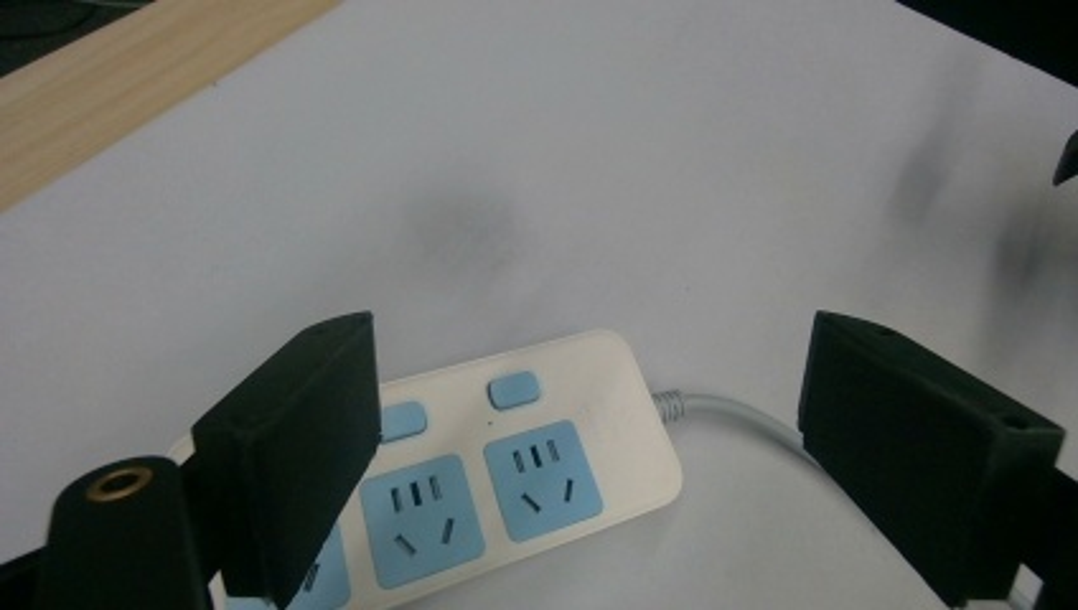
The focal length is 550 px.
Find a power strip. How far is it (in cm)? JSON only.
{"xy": [525, 458], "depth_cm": 19.0}
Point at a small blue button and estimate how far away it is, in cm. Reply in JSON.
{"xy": [514, 387], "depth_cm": 20.0}
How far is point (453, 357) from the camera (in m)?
0.234
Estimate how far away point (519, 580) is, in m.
0.198
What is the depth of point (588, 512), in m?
0.186
